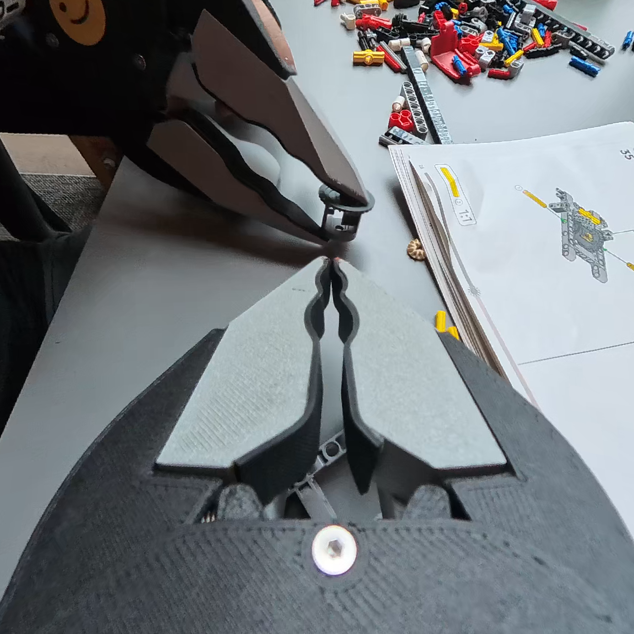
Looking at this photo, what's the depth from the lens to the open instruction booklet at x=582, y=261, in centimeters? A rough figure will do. 20 cm
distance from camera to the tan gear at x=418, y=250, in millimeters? 201 mm
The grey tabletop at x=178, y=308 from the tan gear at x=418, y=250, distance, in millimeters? 131 mm
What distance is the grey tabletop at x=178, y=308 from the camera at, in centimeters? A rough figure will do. 19 cm
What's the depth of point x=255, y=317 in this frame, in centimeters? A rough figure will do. 10 cm
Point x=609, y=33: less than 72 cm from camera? Yes
